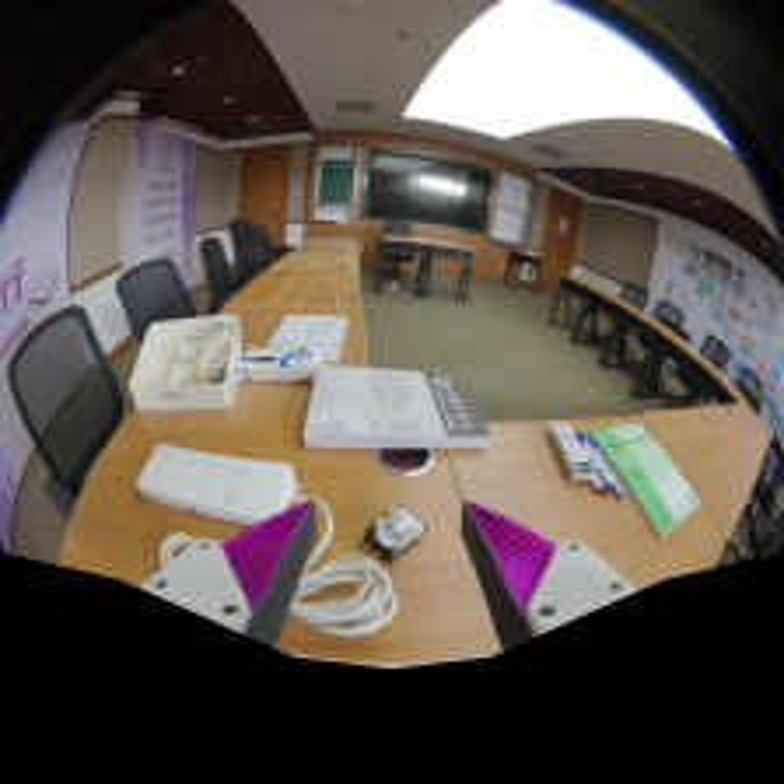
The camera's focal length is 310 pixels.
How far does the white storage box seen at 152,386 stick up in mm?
Roughly 109 millimetres.
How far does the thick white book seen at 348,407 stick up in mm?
Roughly 26 millimetres.
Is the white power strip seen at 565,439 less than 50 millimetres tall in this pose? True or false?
True.
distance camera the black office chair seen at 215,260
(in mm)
Roughly 1517 millimetres.
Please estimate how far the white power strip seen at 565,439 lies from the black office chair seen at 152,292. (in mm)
Roughly 1548 millimetres.
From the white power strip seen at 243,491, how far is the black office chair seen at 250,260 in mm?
Roughly 2344 millimetres.
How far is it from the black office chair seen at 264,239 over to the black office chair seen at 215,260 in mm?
Roughly 1313 millimetres.
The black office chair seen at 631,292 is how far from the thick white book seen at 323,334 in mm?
Roughly 4704 millimetres.
